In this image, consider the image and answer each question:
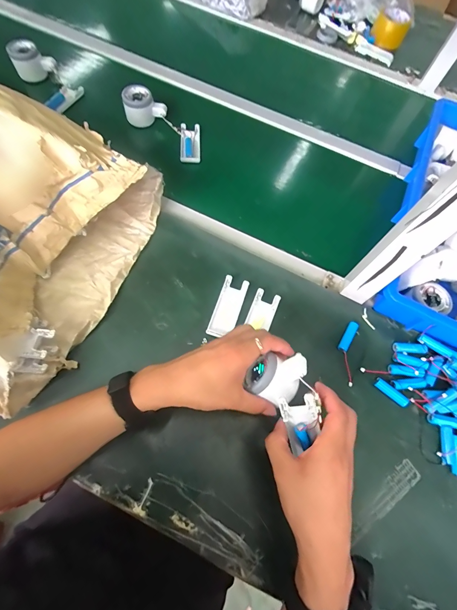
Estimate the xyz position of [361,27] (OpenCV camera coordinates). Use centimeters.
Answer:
(39.5, -82.6, 87.0)

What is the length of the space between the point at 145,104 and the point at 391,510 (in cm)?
82.1

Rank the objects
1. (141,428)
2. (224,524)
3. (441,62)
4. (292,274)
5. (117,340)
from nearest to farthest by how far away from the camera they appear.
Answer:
(224,524), (141,428), (117,340), (292,274), (441,62)

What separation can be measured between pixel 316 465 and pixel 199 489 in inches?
6.59

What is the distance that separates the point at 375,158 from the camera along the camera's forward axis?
0.664 metres

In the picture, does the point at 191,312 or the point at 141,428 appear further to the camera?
the point at 191,312

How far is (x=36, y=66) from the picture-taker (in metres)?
0.696

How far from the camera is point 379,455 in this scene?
40.6 centimetres

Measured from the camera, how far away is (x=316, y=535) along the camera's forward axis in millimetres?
265

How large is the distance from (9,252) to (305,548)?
1.675 feet

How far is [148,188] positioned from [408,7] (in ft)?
3.373

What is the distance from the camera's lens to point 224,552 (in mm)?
345

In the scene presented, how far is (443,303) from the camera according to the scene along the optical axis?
1.458ft

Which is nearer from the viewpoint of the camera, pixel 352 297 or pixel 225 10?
pixel 352 297

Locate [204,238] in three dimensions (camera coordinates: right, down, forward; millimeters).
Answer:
(-43, -118, 516)

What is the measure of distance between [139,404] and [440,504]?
41.5cm

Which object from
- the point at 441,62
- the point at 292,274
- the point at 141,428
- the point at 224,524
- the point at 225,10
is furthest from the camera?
the point at 225,10

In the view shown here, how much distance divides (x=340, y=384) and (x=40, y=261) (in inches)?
19.50

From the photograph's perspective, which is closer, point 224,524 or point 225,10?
point 224,524

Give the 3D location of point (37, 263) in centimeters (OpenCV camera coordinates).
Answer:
(-29.5, -6.3, 45.1)

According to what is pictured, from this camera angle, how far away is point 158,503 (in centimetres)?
35.8

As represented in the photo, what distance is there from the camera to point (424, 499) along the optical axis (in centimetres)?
39.0

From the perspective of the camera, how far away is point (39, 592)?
0.305 metres
